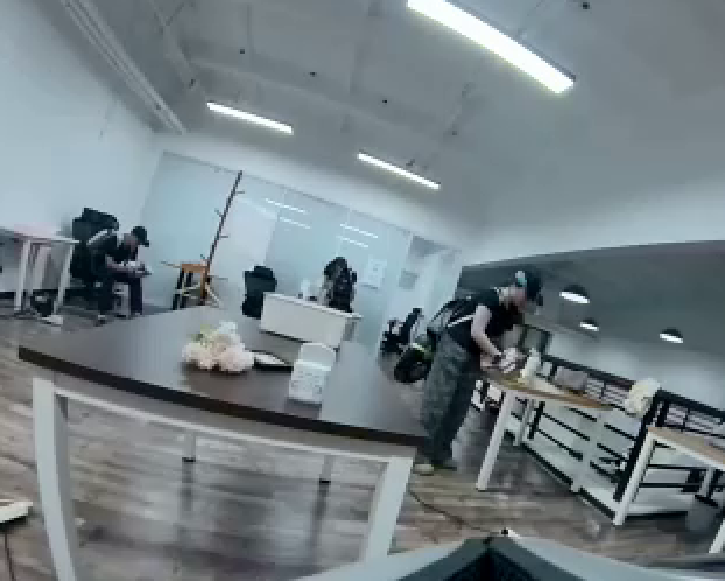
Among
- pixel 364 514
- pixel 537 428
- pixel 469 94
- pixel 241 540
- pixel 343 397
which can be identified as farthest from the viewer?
pixel 469 94

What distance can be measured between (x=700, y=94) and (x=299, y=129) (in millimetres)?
5386

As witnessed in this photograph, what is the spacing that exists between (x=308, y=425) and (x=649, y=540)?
7.977 ft

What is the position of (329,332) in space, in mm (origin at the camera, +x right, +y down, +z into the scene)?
(-134, 166, 1470)

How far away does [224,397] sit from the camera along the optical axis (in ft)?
2.069

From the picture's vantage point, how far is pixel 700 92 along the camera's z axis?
6.539 ft

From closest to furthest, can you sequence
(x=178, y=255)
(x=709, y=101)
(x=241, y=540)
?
(x=241, y=540)
(x=709, y=101)
(x=178, y=255)

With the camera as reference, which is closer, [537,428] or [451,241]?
[537,428]

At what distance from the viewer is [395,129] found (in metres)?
5.526

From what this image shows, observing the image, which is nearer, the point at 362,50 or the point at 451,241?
the point at 362,50

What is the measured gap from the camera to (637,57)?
2.235 metres

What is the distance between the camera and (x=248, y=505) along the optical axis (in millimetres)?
1466

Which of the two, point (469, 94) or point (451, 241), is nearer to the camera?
point (469, 94)

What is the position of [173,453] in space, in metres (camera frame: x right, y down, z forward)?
(-1.029, 0.779, 1.747)

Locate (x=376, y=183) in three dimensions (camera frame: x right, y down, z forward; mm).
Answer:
(180, -1755, 5970)

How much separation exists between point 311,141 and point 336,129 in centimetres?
45.4

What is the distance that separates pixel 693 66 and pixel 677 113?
1.483 ft

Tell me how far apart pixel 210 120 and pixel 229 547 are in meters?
6.089

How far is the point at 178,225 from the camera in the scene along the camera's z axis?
550.1 centimetres

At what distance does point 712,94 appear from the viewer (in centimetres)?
186.9

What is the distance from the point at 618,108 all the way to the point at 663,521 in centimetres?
396.6

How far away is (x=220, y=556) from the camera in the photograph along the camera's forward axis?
1099mm

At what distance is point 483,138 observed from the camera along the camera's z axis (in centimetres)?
487.1
